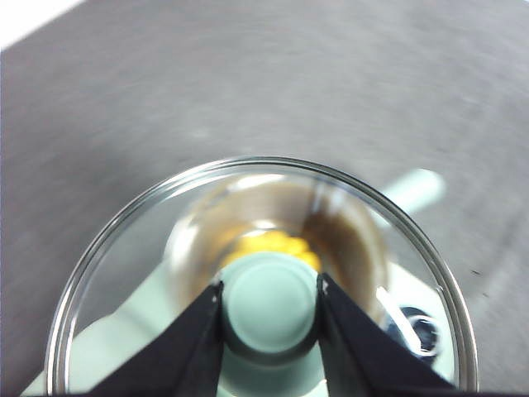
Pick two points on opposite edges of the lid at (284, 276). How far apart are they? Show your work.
Real size ≈ 15.5 cm
Edge pixels: (71, 276), (452, 276)
Apparent size = 452 - 71 = 381 px
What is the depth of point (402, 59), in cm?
55.3
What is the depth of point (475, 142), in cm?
49.9
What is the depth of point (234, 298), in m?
0.108
